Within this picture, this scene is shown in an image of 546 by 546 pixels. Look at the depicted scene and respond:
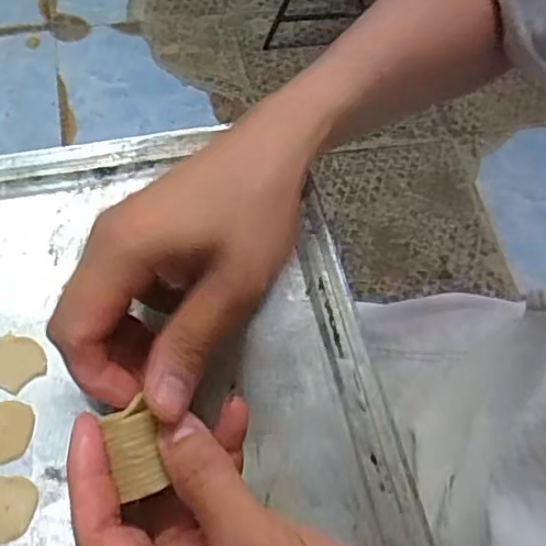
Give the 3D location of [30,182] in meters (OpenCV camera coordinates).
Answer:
(-0.145, -0.053, 0.373)

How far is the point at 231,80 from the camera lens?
1410 millimetres

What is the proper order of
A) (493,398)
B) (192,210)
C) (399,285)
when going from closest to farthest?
1. (192,210)
2. (493,398)
3. (399,285)

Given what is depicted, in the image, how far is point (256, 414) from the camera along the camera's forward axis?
355 millimetres

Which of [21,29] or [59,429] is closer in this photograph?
[59,429]

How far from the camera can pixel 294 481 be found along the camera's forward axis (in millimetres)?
346

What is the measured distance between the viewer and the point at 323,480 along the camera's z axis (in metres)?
0.349

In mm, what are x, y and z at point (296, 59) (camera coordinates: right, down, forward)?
(54, -490, 1477)

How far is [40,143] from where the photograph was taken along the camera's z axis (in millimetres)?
1349

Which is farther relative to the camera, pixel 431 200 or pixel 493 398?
pixel 431 200

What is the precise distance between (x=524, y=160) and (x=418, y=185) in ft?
0.793

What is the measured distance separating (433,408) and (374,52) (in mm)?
265

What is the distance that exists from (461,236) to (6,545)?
3.798 ft

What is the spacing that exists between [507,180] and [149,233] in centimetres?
127.2

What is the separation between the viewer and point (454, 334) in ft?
1.790

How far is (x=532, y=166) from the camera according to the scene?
4.667ft

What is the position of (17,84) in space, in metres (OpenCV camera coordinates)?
(-0.559, -0.411, 1.340)

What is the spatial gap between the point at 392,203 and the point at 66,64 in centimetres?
76.6

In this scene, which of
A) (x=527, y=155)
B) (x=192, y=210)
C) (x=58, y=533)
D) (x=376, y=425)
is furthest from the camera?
(x=527, y=155)

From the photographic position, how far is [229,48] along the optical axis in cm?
146.0

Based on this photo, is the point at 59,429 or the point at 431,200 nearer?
the point at 59,429

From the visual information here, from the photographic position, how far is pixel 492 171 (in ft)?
4.611

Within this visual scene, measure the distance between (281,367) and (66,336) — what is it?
5.30 inches
